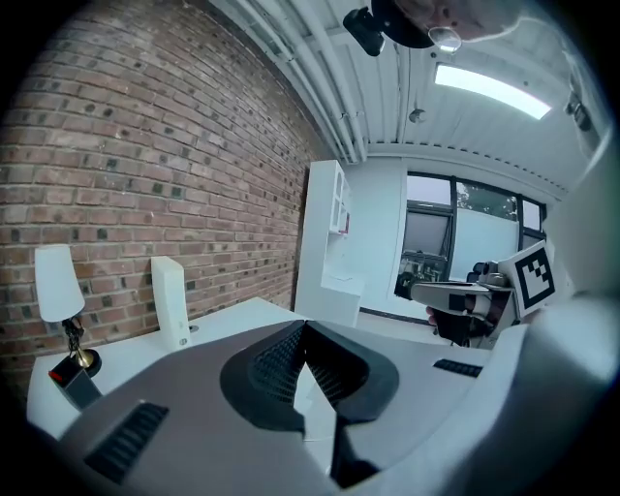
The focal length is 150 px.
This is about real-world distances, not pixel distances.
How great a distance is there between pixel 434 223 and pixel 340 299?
2.339 meters

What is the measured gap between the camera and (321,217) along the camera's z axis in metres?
1.267

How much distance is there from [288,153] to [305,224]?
627 millimetres

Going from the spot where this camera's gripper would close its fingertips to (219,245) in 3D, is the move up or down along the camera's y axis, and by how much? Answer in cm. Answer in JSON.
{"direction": "up", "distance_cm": 6.7}

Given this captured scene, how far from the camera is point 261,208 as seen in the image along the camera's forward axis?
0.915 m

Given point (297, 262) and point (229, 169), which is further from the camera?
point (297, 262)

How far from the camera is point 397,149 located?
196.4 cm

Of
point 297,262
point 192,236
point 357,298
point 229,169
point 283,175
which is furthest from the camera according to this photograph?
point 297,262

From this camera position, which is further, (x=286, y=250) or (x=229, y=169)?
(x=286, y=250)

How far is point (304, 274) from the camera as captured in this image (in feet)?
4.433

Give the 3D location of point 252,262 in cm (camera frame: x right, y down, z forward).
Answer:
(-36.1, 9.0, 91.1)

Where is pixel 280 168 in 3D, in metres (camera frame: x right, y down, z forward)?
(-0.207, -0.603, 1.008)

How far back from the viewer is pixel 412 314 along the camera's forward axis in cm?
199.8

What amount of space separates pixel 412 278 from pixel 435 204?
4.530 ft

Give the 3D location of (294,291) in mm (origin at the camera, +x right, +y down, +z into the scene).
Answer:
(-147, 450, 1489)

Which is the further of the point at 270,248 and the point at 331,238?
the point at 331,238

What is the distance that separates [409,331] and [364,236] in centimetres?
162.5

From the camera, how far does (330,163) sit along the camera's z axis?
3.972 ft

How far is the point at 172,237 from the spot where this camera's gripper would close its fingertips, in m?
0.674

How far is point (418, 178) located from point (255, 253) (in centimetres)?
297.8

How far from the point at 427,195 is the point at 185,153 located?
319.9cm

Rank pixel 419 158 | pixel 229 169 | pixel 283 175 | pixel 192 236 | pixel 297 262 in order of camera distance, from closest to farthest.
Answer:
pixel 192 236 → pixel 229 169 → pixel 283 175 → pixel 297 262 → pixel 419 158

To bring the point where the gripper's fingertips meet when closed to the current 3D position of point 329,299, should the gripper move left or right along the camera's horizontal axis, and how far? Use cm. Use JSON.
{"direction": "right", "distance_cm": 18.6}

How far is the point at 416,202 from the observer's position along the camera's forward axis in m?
2.190

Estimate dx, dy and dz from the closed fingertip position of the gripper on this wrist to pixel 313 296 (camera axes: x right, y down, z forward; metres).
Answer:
(0.042, 0.402, 1.211)

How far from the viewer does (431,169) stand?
6.448 ft

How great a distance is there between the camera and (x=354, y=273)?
189.0cm
